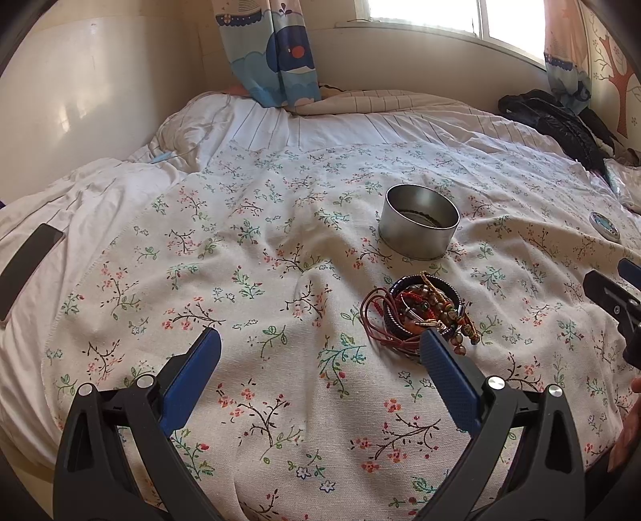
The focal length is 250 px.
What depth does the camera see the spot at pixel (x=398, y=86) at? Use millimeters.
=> 877 mm
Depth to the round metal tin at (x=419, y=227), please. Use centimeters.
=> 25.2 cm
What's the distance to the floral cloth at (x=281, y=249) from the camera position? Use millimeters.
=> 327 mm
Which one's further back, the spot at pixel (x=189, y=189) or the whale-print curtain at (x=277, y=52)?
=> the whale-print curtain at (x=277, y=52)
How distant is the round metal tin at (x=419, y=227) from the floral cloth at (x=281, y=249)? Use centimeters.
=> 17.8 cm
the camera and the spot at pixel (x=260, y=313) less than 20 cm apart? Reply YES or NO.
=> NO
